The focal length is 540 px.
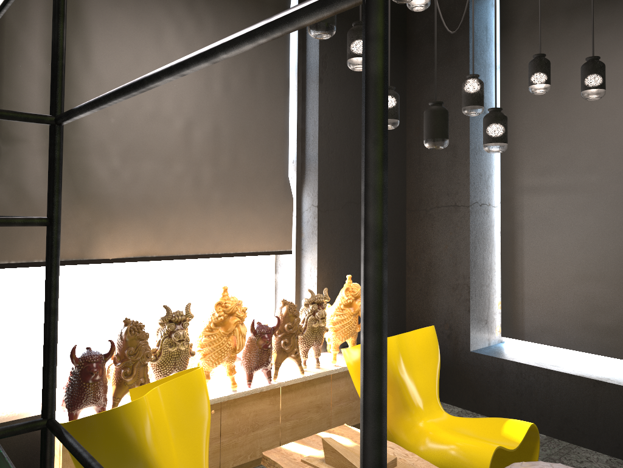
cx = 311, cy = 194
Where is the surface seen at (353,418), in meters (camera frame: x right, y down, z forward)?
(0.31, 1.65, 3.98)

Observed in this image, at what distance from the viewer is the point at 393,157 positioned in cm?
495

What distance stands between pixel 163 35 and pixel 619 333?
3968 mm

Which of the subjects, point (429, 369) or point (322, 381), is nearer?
point (429, 369)

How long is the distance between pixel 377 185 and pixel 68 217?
11.3ft

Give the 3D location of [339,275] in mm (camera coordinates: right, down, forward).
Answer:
(230, 670, 4467)

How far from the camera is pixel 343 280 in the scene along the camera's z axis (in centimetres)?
450

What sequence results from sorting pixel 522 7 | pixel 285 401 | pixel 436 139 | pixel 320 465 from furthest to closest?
pixel 436 139 > pixel 522 7 > pixel 285 401 > pixel 320 465

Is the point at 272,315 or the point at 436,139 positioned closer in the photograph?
the point at 272,315

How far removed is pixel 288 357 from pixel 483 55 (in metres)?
3.06

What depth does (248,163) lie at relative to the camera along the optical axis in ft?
13.7

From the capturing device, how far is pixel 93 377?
2.68 meters

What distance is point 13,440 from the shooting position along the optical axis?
307 centimetres

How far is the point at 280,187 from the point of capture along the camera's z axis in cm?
436

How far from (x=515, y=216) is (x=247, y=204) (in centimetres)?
233

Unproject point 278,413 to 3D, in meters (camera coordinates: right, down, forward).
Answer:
(-0.22, 1.43, 3.54)

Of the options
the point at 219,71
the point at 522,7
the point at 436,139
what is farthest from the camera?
the point at 436,139

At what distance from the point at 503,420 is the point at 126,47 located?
3312mm

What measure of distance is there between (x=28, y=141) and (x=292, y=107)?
2085mm

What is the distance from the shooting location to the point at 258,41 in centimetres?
31

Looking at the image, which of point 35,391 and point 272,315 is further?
point 272,315

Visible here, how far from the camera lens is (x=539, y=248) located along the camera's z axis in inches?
177

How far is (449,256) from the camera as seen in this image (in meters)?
4.67
